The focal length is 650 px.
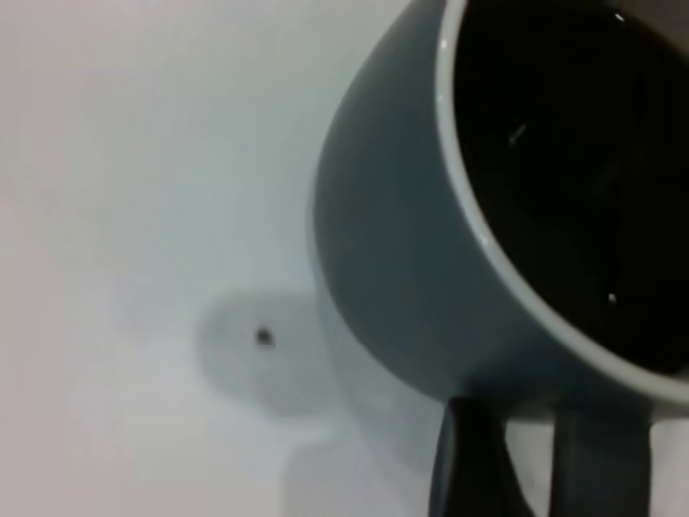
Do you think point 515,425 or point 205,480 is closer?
point 205,480

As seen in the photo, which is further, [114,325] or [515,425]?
[515,425]

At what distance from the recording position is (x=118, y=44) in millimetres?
185

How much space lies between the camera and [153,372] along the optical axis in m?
0.177

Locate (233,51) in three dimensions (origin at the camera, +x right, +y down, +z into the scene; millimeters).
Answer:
(-31, -62, 192)

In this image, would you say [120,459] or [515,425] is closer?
[120,459]

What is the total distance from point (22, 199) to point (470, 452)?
13.5cm

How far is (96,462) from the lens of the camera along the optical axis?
17.1 centimetres

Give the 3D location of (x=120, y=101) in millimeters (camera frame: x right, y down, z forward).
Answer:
(-61, -45, 183)

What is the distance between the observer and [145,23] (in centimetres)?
18.7

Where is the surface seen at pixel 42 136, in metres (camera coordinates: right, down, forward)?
(-0.080, -0.034, 0.178)

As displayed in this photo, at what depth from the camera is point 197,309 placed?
0.181 m

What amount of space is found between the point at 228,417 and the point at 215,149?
7.5 centimetres

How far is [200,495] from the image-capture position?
17.5 centimetres

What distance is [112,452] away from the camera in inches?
6.78

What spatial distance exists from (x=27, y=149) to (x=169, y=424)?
3.26 inches

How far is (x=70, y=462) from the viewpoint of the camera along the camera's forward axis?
170 millimetres

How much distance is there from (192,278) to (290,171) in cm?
4.2

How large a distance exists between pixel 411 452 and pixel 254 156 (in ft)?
0.317

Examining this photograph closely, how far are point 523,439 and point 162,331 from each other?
0.361ft

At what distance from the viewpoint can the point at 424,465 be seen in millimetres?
189
